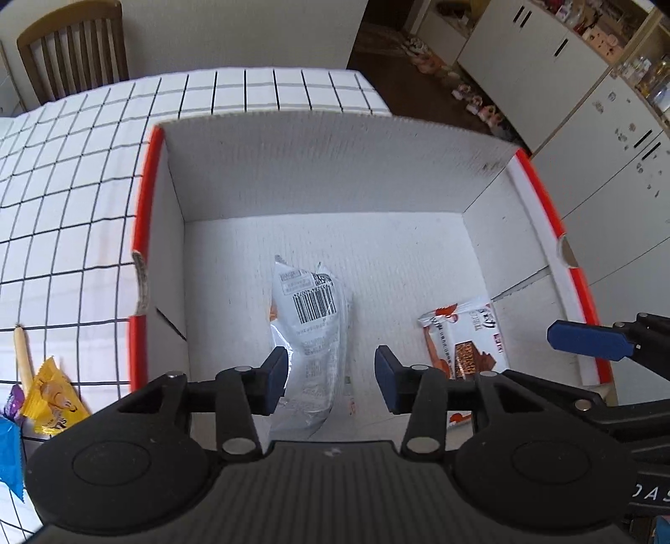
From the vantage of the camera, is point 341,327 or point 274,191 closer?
point 341,327

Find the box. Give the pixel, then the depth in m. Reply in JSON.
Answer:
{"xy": [369, 167], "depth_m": 0.225}

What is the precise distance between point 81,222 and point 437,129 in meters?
0.311

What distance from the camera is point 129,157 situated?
0.252 metres

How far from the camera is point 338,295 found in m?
0.205

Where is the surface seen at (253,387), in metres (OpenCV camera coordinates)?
(-0.028, 0.038, 0.105)

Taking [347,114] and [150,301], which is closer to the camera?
[150,301]

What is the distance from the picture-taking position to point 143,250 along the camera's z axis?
4.77 inches

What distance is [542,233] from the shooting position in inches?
8.11

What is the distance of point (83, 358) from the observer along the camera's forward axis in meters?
0.178

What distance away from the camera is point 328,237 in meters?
0.262

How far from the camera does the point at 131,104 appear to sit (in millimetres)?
279

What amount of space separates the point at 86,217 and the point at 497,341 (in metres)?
0.373

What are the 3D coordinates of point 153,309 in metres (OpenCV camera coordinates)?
(-0.082, 0.014, 0.127)

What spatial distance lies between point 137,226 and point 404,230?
0.738 ft

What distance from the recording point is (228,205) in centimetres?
23.1

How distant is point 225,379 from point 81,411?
167 mm

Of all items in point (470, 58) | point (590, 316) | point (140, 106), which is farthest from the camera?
point (470, 58)
